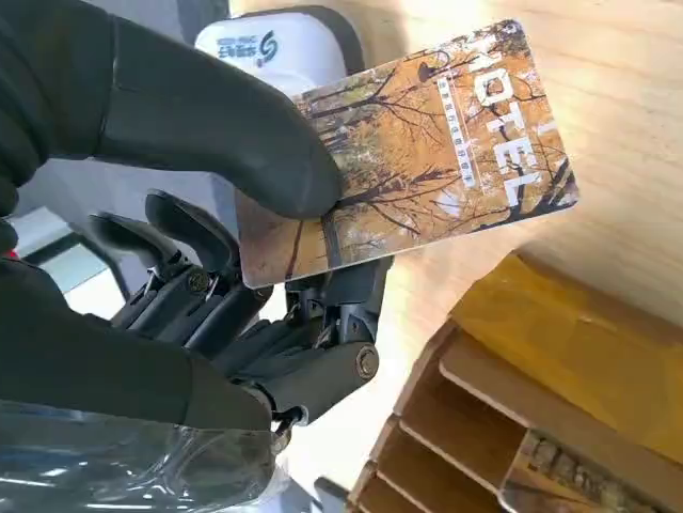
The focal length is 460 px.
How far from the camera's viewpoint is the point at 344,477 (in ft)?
1.441

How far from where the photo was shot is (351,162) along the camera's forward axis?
121 mm

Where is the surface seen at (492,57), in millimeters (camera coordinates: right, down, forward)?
(36, -48, 112)

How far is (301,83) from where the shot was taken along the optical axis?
7.26 inches

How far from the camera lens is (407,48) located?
0.603ft

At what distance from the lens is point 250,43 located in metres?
0.187

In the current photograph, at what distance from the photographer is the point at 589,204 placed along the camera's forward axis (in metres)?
0.169

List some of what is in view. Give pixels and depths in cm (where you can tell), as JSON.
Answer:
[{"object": "hotel card", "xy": [417, 150]}, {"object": "wooden card box", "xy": [629, 384]}, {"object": "white sensor", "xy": [283, 48], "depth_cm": 18.3}]

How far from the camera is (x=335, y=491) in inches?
17.89

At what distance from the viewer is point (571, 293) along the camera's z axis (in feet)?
0.595
